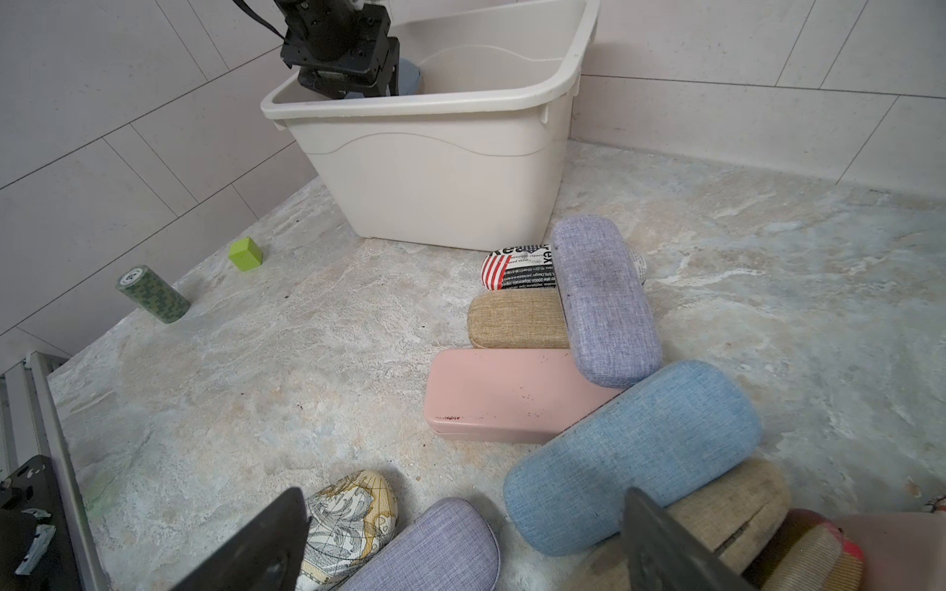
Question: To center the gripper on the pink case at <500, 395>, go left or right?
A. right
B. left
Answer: A. right

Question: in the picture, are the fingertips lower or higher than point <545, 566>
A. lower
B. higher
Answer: B. higher

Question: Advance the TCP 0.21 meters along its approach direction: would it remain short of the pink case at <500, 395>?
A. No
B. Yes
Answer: A. No

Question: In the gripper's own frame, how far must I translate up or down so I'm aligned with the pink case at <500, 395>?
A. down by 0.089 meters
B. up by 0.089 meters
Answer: A. down by 0.089 meters

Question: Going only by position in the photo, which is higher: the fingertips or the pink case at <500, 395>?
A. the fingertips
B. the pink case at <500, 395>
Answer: B. the pink case at <500, 395>

